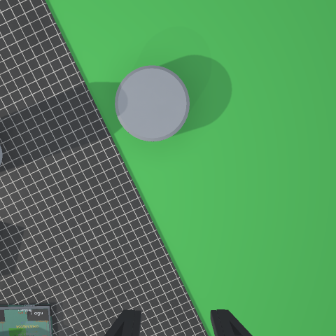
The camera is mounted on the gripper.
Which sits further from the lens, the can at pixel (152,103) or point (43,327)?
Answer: Point (43,327).
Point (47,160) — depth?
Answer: ~36.1 cm.
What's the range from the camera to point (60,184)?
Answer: ~36.6 cm.
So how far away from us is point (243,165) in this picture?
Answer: ~37.3 cm.
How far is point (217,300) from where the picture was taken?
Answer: ~39.7 cm.
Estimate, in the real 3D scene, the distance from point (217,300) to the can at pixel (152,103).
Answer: ~27.7 cm.
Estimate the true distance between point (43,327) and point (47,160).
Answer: ~22.0 cm.
